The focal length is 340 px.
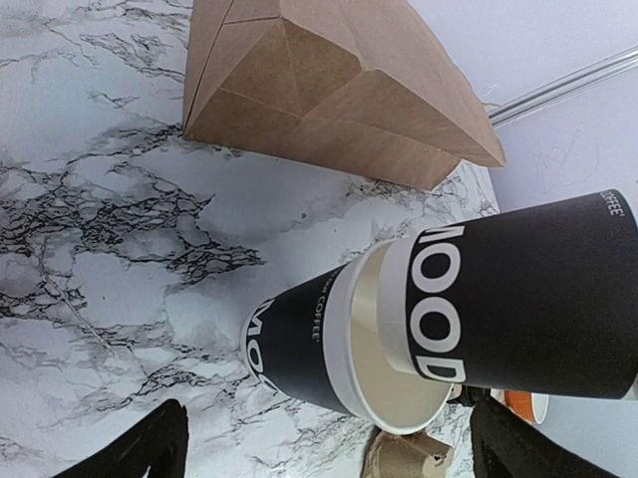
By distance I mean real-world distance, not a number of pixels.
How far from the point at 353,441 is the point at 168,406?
20.2 cm

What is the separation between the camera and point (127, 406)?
0.146m

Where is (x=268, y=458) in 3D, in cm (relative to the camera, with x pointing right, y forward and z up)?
(-3.8, 19.1, -14.1)

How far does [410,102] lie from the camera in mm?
207

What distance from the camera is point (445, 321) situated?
0.103m

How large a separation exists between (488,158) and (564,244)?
26.5cm

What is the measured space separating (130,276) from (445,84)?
0.281m

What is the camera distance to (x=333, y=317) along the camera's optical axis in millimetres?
129

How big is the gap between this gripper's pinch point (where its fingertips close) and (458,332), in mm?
49

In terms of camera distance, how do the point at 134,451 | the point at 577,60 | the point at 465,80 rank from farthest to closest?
the point at 577,60 > the point at 465,80 > the point at 134,451

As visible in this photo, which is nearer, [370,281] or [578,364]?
[578,364]

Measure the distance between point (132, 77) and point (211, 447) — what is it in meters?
0.251

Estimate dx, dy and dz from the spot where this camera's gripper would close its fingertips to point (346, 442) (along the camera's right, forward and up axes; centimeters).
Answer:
(1.6, 14.2, -10.3)

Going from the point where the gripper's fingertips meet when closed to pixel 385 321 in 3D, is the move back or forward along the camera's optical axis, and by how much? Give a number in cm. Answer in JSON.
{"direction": "forward", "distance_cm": 2.6}

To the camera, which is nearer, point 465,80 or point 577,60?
point 465,80

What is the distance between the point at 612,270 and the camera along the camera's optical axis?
0.069m

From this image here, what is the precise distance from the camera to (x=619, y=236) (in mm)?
70

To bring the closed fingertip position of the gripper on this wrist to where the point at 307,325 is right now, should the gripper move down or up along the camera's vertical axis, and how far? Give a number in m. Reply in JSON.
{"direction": "up", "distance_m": 0.020}

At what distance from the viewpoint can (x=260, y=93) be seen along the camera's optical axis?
17.9 cm

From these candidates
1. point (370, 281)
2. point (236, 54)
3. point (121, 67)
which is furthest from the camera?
point (121, 67)

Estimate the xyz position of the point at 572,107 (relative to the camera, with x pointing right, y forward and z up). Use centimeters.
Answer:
(53.9, 55.4, 30.2)

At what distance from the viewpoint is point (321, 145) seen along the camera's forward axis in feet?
0.866

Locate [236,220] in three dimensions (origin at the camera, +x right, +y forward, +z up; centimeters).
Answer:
(-6.1, 22.5, 1.7)

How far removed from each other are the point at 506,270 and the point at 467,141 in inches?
8.61

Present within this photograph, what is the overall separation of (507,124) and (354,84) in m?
0.669

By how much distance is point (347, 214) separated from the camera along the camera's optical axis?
302 millimetres

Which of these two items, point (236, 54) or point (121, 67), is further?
point (121, 67)
